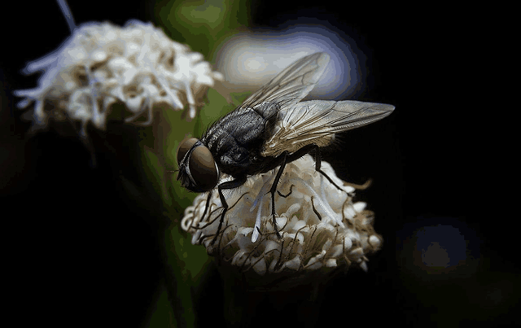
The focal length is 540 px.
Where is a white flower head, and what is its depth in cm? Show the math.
Position in the image: (116, 76)
Edge pixels: (15, 92), (221, 74)
Span in the image = sqrt((221 - 15)^2 + (92 - 74)^2) = 207 px
Actual span: about 1.0 cm
Depth = focal length * actual span / span in the image = 540 * 1.0 / 207 = 2.6 cm
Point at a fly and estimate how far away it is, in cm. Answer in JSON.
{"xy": [270, 133], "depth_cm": 2.0}
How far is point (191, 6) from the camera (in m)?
0.03
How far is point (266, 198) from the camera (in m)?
0.02
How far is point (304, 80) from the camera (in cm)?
2.4
